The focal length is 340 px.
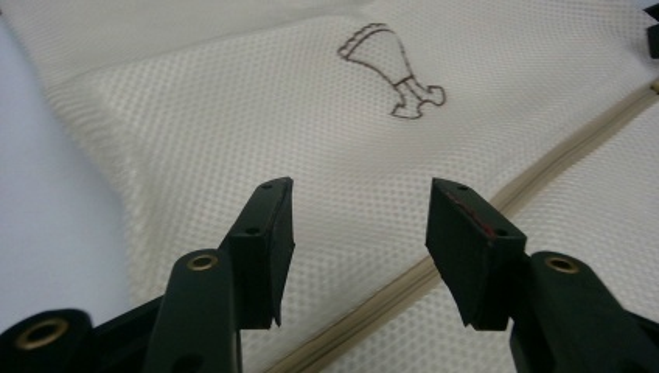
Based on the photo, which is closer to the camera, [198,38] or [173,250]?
[173,250]

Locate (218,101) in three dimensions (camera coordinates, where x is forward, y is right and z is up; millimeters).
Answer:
(185, -61, 47)

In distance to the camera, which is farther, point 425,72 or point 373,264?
point 425,72

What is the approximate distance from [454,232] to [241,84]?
0.491 feet

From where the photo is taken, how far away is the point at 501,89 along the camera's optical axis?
0.761 ft

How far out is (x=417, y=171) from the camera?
0.598ft

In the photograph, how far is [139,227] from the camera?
5.80 inches

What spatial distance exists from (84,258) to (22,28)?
211mm

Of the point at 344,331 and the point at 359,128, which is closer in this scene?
the point at 344,331

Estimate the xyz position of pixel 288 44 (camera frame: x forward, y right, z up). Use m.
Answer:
(0.204, -0.025, 0.086)

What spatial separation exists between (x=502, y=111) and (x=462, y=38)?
81mm

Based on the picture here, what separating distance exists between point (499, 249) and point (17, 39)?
32.9cm

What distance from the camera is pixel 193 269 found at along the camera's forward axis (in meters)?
0.066

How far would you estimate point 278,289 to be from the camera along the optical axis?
82 millimetres

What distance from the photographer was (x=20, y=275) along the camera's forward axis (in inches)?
5.68

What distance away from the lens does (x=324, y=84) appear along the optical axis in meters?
0.207

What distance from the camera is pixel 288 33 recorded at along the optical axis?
0.671 ft

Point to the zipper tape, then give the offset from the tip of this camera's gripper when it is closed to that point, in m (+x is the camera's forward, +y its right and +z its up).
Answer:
[415,285], offset (0.031, 0.027, -0.035)
